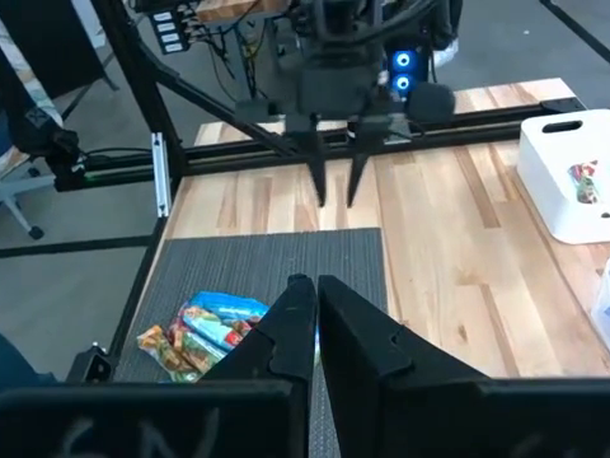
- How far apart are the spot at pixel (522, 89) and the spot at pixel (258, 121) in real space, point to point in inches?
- 27.3in.
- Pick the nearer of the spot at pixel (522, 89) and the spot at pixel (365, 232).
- The spot at pixel (365, 232).
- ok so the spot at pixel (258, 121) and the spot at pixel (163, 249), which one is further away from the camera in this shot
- The spot at pixel (163, 249).
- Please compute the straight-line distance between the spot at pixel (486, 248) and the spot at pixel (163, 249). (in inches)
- 19.5in.
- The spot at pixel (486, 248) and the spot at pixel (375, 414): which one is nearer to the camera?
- The spot at pixel (375, 414).
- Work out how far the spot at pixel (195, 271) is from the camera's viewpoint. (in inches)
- 25.0in.
